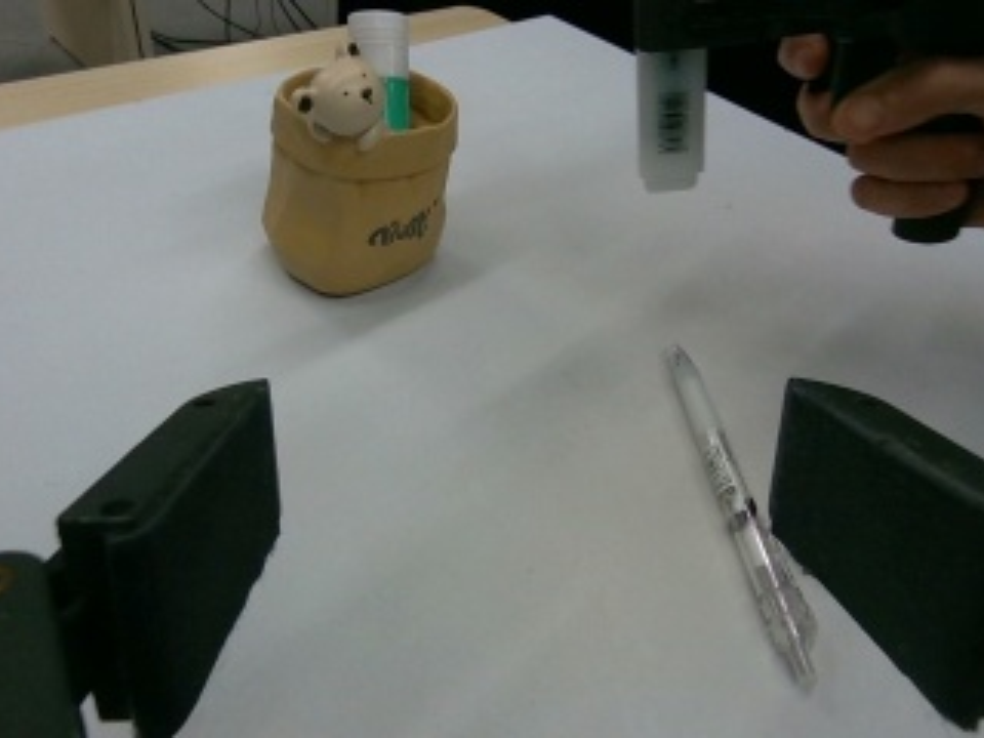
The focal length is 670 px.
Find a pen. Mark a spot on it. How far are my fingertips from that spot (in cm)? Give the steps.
Where the fingertips would meet: pixel (530, 413), depth ≈ 11.4 cm
Pen: pixel (736, 508), depth ≈ 24.8 cm
Forward = object depth - fingertip depth = 24.8 - 11.4 = 13.4 cm
Right of the fingertips ≈ 8.8 cm
Down from the fingertips ≈ 4.4 cm
Straight-line distance = √(forward² + right² + down²) = √(13.4² + 8.8² + 4.4²) = 16.6 cm
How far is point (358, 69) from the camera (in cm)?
24.0
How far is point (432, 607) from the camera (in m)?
0.211
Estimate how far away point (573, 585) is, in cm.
22.4
